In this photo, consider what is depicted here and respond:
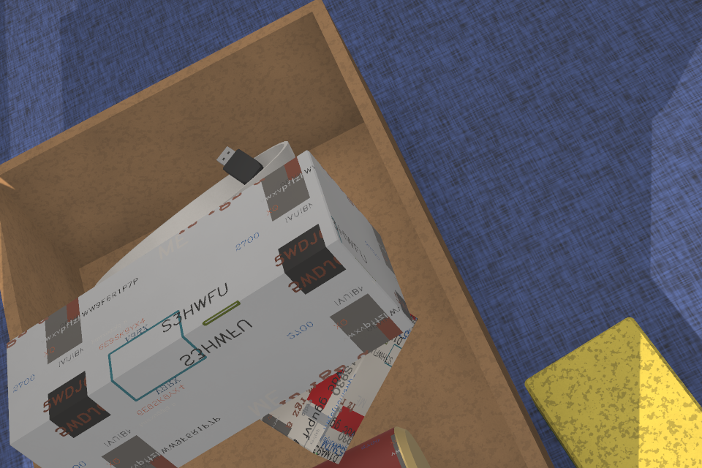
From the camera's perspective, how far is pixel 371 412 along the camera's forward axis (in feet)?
2.705

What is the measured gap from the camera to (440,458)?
0.791 metres

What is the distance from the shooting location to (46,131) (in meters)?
1.077

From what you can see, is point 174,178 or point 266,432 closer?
point 266,432

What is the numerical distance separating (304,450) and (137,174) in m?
0.236

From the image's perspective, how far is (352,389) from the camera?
720mm

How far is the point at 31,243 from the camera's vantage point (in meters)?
0.899

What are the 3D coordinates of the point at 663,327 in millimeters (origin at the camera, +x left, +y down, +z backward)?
(-187, 56, -790)

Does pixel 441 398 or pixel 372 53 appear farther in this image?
pixel 372 53

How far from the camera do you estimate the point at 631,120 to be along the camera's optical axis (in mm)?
881

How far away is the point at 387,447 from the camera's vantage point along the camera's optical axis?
725 mm

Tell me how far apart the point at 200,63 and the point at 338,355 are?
266 millimetres

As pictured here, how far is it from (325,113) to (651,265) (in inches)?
10.26

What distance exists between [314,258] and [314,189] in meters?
0.046

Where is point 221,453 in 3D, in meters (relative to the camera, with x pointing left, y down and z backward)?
(0.083, 0.141, -0.846)

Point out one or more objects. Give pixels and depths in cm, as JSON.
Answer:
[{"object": "box", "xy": [207, 330], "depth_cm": 67.1}]

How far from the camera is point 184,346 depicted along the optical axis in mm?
674
